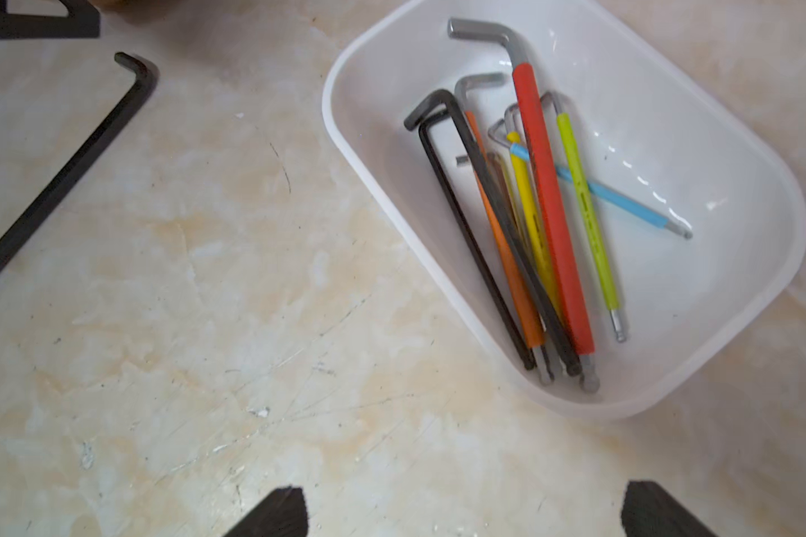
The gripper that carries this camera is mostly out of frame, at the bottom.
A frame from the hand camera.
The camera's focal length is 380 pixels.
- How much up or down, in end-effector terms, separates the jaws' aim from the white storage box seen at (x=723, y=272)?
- up 0.3 centimetres
